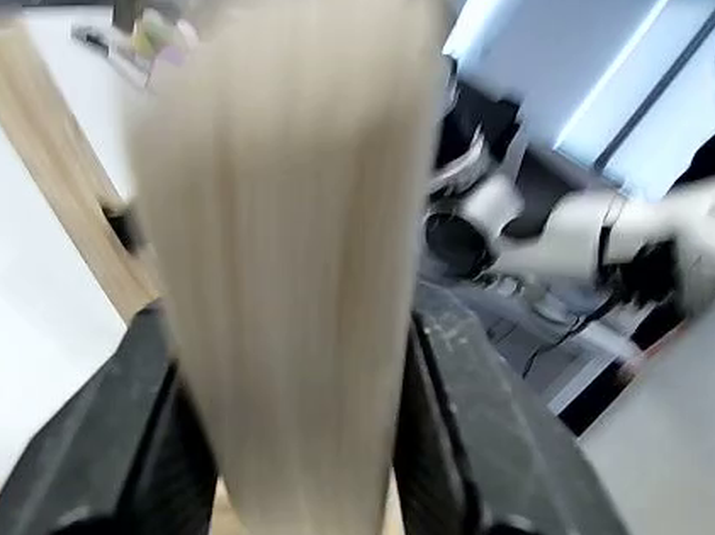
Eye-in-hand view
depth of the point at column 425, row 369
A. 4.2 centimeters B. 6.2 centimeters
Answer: B.
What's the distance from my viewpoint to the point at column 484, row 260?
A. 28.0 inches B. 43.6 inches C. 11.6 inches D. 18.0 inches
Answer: D.
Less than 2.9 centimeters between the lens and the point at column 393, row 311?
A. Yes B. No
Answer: B.
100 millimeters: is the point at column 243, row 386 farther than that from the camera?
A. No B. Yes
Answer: A.
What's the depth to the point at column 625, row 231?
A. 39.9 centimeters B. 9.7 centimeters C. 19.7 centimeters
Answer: A.
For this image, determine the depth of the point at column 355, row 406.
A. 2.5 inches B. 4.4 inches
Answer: A.
